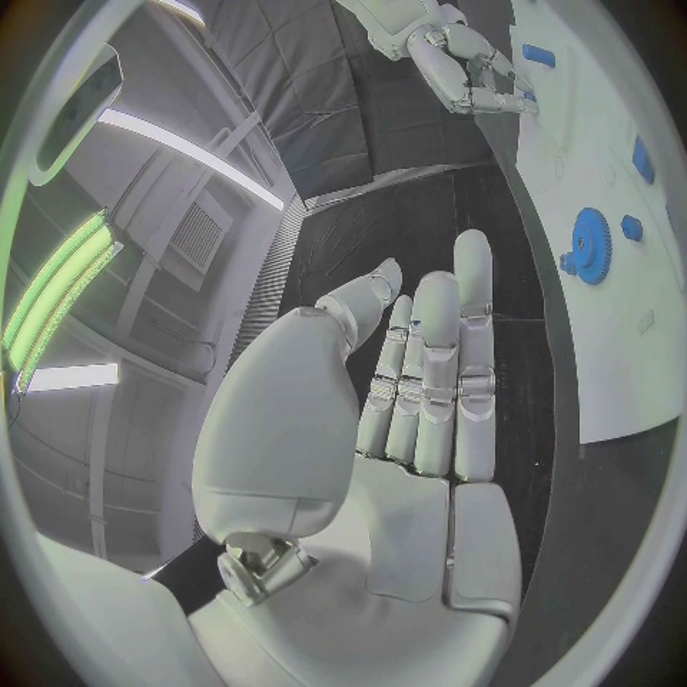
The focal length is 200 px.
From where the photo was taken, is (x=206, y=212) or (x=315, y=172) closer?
(x=315, y=172)

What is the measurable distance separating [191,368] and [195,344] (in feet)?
0.50

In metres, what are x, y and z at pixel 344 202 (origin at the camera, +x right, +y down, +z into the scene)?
(-0.023, -0.828, 1.265)

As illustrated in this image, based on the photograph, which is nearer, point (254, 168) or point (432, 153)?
point (432, 153)

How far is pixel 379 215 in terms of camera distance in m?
1.07

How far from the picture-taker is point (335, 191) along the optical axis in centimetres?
125.3

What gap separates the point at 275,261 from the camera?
4.569ft

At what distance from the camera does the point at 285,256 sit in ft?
4.42

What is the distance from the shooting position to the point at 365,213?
112.6 cm

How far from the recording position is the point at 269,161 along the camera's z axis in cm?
222.2

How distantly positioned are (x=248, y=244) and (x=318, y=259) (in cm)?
96.8

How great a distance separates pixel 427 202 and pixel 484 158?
50.5cm

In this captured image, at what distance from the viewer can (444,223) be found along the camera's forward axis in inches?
34.26

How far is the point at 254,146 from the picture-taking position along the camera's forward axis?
212.1 centimetres

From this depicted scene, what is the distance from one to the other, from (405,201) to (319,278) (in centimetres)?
64.7

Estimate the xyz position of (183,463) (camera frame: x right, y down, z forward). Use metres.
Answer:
(-1.211, 0.698, 1.034)

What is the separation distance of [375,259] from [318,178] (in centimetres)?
72.6

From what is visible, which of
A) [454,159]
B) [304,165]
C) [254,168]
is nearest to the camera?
[454,159]

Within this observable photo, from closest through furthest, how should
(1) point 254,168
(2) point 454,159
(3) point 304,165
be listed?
(2) point 454,159, (3) point 304,165, (1) point 254,168

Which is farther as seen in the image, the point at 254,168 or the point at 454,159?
the point at 254,168

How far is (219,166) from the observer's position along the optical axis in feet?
3.50

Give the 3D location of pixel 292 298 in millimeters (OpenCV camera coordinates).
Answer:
(-338, -233, 1160)

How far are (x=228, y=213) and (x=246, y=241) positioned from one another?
31.7cm
